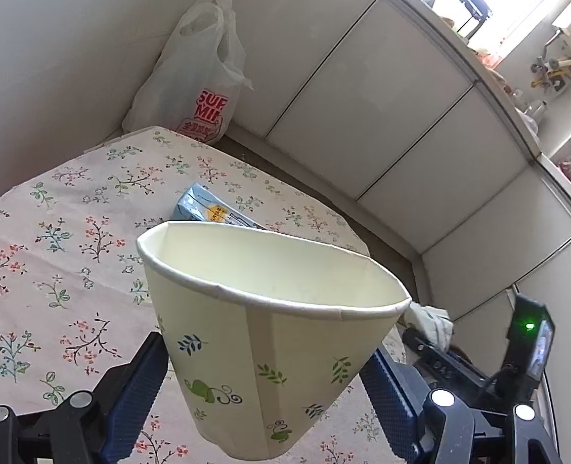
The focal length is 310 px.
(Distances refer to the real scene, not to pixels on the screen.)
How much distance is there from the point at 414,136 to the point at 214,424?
105.5 centimetres

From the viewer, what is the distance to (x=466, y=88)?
81.2 cm

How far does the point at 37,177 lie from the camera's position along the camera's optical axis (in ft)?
0.912

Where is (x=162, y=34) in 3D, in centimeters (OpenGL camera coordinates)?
(-29.7, 51.1, -63.4)

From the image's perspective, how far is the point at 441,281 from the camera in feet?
3.581

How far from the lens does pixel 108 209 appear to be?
0.318 metres

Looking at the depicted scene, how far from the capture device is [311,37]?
31.20 inches

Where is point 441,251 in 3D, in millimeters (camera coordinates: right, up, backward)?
(645, -70, -1176)

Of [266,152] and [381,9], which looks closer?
[381,9]

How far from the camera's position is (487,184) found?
3.321 feet

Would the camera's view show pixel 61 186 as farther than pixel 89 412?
Yes

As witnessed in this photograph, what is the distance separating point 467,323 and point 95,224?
3.457ft

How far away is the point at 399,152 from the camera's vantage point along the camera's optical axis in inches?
39.45

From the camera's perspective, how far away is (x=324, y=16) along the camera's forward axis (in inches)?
29.40

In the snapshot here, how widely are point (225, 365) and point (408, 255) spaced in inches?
52.73

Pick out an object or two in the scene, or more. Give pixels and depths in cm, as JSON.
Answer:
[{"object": "cup", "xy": [268, 327], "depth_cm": 6.9}]

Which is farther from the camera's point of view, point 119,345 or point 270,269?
point 119,345

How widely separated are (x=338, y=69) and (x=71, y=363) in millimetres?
952
